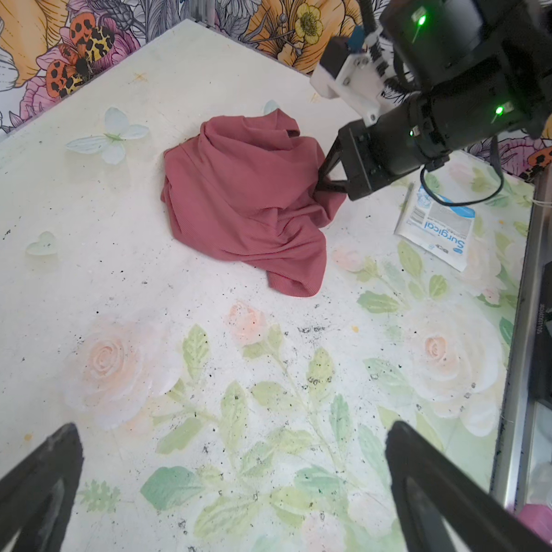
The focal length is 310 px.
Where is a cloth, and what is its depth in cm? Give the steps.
Pixel: (248, 211)
Endpoints: (174, 147), (327, 224)
Span in pixels = √((327 - 174)² + (224 - 147)²) = 171 px
Real span ≈ 22.5 cm
Depth = focal length · real span / span in pixels = 310 · 22.5 / 171 = 40.8 cm
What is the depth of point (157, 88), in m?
0.526
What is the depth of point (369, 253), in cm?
41.4
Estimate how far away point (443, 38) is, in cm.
20.2
